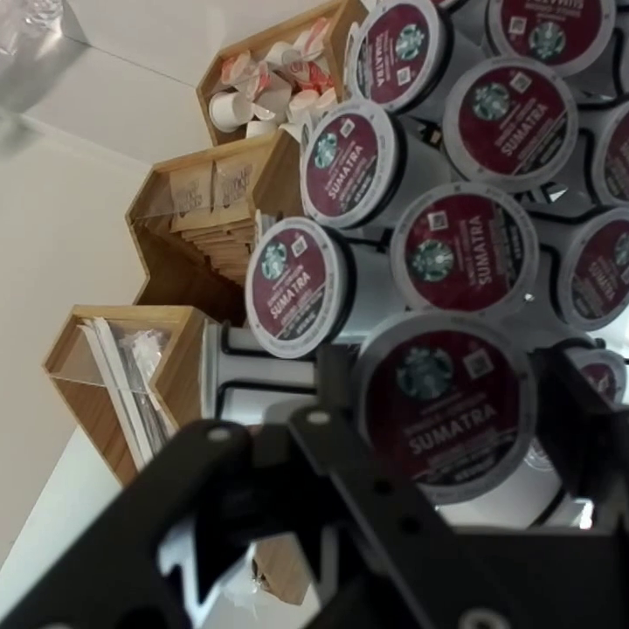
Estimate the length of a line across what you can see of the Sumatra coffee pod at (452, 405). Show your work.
Actual span ≈ 4.7 cm
Opposite edges: (372, 333), (519, 464)
Span in the image = √((519 − 372)² + (464 − 333)²) = 197 px
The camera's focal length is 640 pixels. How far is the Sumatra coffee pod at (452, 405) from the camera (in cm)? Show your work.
Distance from the camera = focal length × actual span / span in the image = 640 × 4.7 / 197 = 15.3 cm
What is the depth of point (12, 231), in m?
0.608
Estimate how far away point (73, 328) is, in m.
0.493
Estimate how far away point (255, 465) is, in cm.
11.6
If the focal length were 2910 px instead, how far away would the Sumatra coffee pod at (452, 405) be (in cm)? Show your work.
Distance from the camera = focal length × actual span / span in the image = 2910 × 4.7 / 197 = 69.4 cm
